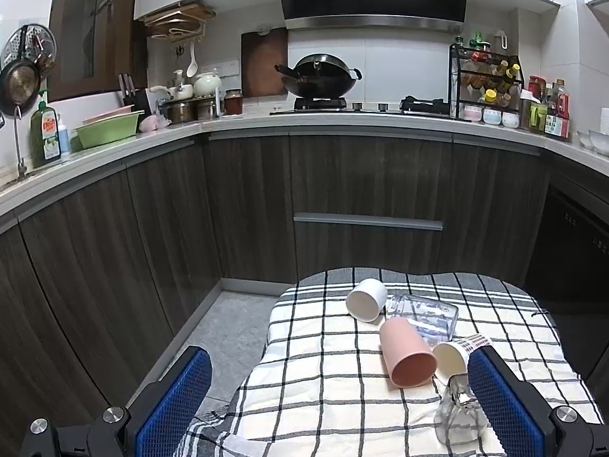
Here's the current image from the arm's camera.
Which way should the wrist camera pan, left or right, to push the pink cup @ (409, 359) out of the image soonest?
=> left
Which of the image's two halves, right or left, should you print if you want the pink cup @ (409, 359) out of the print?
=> left
